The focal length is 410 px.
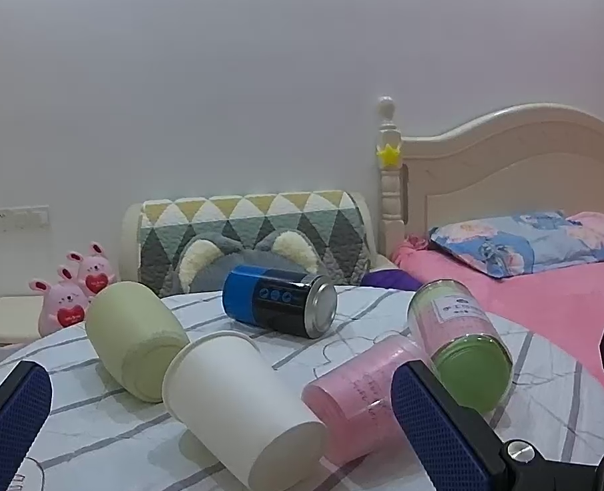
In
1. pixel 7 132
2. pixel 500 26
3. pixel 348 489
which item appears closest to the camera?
pixel 348 489

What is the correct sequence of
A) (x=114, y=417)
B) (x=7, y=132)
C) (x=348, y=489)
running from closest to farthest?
1. (x=348, y=489)
2. (x=114, y=417)
3. (x=7, y=132)

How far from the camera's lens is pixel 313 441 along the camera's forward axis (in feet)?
0.668

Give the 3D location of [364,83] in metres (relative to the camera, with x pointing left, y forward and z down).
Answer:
(-0.232, 1.329, -0.548)

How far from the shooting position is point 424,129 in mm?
1395

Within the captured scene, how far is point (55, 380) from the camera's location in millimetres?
303

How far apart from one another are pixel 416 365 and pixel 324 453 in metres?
0.150

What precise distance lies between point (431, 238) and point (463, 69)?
652 millimetres

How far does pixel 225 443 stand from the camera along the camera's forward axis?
0.651 feet

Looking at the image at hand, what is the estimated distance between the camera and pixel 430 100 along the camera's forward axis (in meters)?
1.379

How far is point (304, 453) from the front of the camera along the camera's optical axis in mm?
202

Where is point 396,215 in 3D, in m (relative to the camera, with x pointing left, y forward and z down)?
(-0.329, 1.392, -0.101)

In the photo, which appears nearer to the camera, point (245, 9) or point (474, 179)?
point (245, 9)

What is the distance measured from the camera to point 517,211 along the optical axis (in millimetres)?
1487

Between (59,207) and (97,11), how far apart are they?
28.14 inches

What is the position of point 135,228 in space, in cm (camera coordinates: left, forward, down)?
(48.7, 114.4, -5.2)

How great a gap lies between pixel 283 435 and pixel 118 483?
4.14 inches

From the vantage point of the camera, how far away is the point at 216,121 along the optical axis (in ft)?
4.189

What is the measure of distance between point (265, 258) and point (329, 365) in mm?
719

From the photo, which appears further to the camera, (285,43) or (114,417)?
(285,43)

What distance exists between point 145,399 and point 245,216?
94.1 centimetres

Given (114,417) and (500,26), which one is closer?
(114,417)

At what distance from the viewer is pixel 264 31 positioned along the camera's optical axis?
1.240 metres
